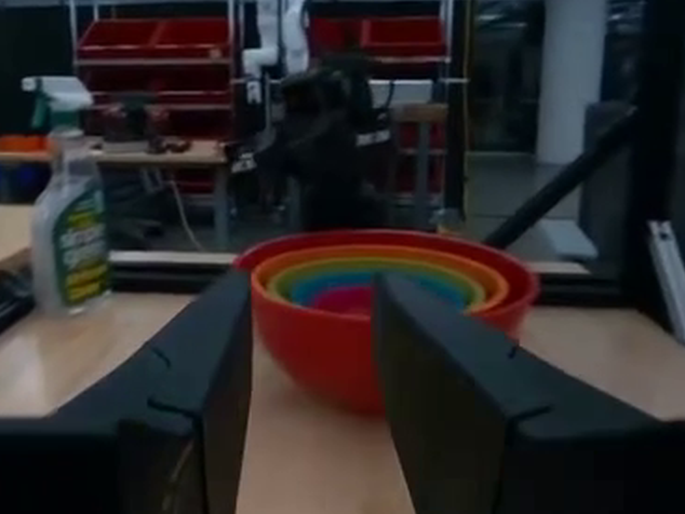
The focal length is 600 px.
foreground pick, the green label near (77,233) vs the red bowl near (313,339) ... red bowl
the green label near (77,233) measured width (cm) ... 6.3
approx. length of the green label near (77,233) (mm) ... 121
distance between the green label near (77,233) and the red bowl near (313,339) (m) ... 0.372
